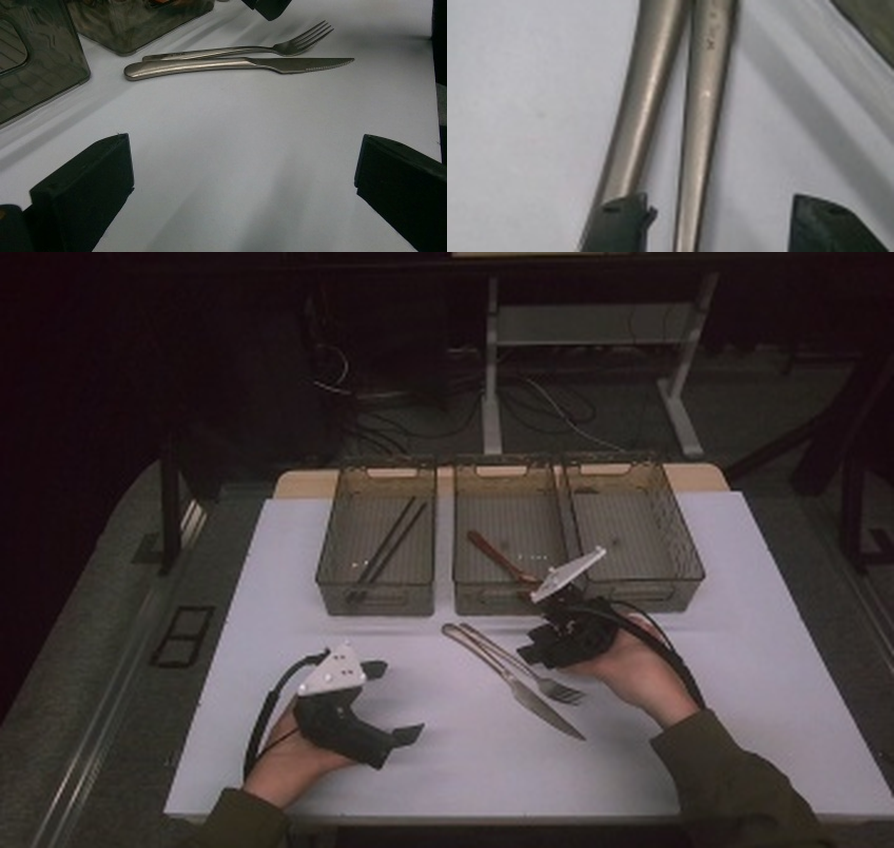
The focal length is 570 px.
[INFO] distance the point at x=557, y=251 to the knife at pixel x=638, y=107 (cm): 4.5
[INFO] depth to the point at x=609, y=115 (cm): 16.3
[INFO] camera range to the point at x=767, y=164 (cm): 15.4
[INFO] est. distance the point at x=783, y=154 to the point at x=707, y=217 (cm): 2.7
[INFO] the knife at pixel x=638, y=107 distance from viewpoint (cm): 15.9
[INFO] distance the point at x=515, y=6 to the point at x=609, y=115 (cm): 5.0
